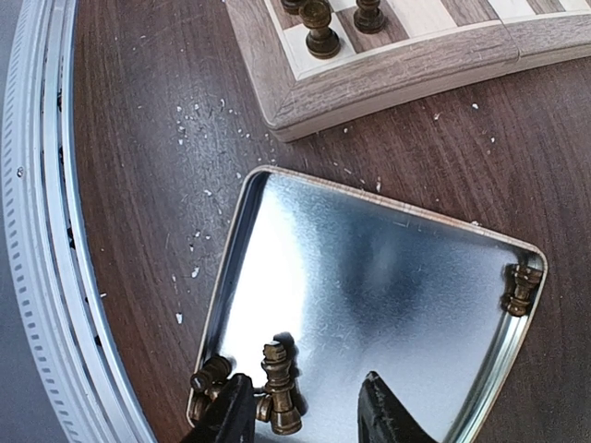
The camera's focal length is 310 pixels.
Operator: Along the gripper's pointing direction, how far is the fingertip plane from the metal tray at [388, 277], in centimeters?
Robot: 7 centimeters.
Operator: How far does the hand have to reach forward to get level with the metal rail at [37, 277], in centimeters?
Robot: 10 centimeters.
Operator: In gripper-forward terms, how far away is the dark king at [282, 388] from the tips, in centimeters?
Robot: 4 centimeters.
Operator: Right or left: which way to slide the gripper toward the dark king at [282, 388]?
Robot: Left.
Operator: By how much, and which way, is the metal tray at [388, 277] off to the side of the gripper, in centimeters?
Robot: Right 4 centimeters.
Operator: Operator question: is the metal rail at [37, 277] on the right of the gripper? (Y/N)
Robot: N.
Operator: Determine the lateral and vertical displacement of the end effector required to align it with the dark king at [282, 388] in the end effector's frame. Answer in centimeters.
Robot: Left 1 centimeter, down 6 centimeters.
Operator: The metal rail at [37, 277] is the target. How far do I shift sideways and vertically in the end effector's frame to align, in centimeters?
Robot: Left 23 centimeters, down 4 centimeters.
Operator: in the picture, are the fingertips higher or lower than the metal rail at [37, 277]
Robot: The fingertips are lower in the picture.
